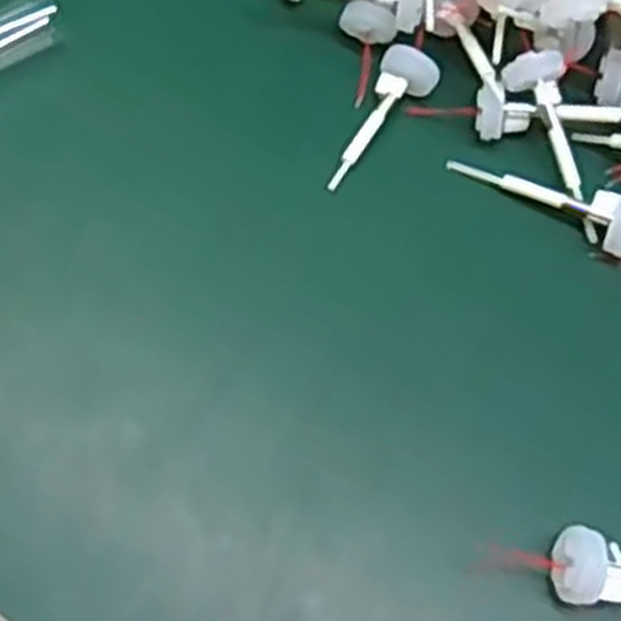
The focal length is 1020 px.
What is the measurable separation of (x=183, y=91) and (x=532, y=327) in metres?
0.154

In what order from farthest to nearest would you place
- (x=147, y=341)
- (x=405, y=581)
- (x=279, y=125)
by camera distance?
(x=279, y=125)
(x=147, y=341)
(x=405, y=581)

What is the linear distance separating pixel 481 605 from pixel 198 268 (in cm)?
14.1

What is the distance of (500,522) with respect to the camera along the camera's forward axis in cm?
31.4

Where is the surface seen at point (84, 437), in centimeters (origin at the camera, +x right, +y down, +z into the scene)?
(-7.2, 4.1, 32.2)

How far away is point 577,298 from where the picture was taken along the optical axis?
1.139ft

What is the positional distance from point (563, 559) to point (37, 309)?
18.4 centimetres

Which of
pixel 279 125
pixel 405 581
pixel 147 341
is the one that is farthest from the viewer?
pixel 279 125

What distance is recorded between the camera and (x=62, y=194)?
1.194ft

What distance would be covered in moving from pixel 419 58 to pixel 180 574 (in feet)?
0.653

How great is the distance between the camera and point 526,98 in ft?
1.200

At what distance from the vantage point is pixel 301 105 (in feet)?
1.234

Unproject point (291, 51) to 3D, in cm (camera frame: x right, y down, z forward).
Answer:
(-0.7, -9.9, 38.6)

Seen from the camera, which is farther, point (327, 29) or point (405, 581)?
point (327, 29)

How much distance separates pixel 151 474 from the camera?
31.7cm

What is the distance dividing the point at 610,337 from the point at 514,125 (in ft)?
0.271

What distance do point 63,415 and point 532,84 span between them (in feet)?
0.645

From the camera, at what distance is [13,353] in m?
0.336

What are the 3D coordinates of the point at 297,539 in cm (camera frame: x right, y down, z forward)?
(-0.4, 6.8, 30.8)

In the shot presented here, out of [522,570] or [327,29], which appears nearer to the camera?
[522,570]

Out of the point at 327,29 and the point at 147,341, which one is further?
the point at 327,29

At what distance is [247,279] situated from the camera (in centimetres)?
35.0

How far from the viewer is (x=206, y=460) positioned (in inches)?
12.60
